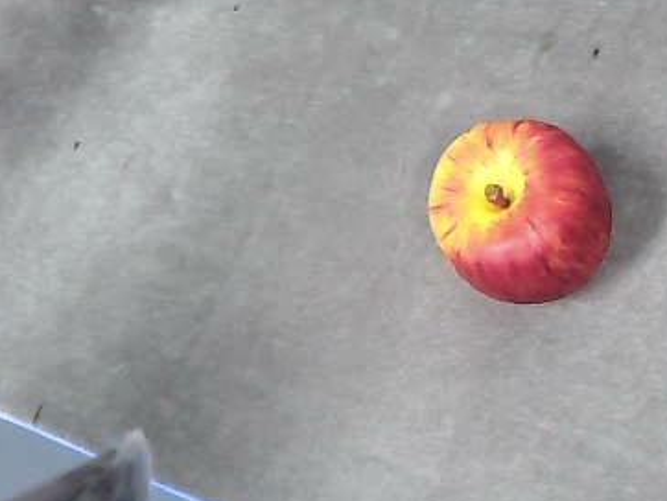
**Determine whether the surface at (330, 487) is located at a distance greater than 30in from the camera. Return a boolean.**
false

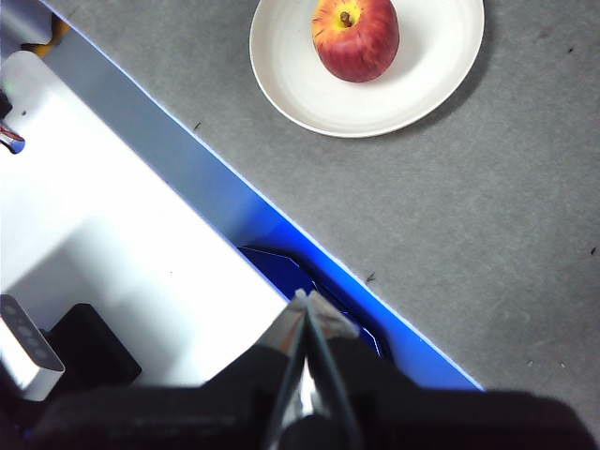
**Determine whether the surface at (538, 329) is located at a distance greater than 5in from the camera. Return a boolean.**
true

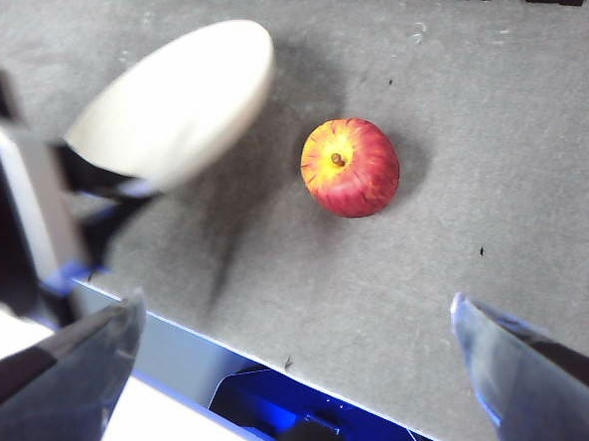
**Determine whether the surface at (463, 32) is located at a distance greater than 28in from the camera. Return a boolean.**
false

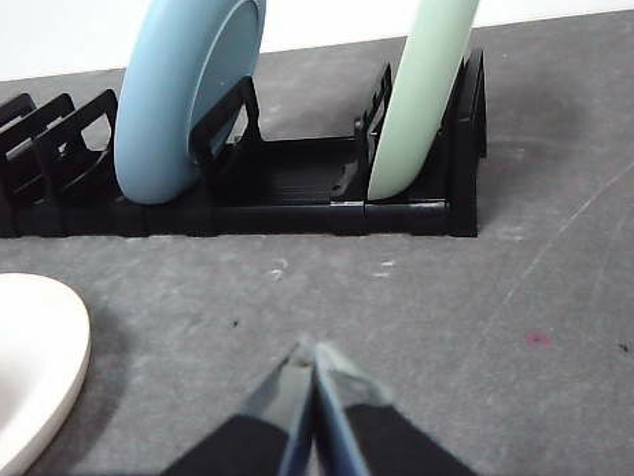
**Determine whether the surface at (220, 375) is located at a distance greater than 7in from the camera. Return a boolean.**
true

